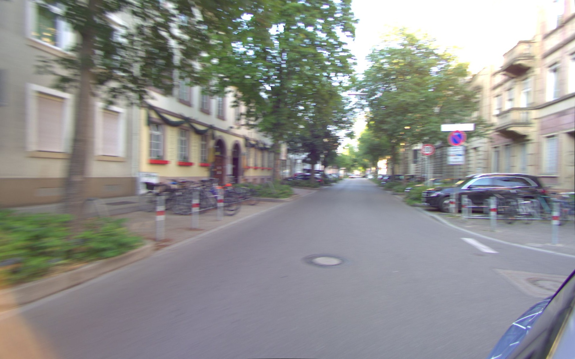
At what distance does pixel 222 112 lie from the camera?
23.3 meters

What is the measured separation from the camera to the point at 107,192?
12.5 m

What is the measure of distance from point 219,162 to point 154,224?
50.6ft

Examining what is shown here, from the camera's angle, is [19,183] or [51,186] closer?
[19,183]

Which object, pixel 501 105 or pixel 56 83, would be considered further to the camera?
pixel 501 105

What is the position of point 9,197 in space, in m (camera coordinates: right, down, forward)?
(-8.30, 0.62, 9.01)

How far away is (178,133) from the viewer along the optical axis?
1788cm

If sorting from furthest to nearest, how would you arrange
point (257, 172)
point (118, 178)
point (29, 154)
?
point (257, 172)
point (118, 178)
point (29, 154)

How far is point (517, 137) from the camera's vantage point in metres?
17.9

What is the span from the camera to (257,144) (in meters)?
30.9

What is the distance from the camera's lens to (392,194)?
78.1ft

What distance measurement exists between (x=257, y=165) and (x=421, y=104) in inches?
695

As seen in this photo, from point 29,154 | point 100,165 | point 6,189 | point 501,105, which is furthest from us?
point 501,105

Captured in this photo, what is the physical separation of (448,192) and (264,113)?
32.8 feet

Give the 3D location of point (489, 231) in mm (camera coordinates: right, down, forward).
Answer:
(5872, 1512, 8485)

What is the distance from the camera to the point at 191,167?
18.9 m

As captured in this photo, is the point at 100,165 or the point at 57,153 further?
the point at 100,165

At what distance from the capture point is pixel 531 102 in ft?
54.0

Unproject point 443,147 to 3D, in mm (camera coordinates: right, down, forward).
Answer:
(18445, -3139, 34371)

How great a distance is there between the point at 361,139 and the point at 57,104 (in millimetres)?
48226

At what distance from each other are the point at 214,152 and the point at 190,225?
14852mm

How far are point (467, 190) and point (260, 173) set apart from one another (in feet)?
72.4

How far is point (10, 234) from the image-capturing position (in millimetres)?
3736
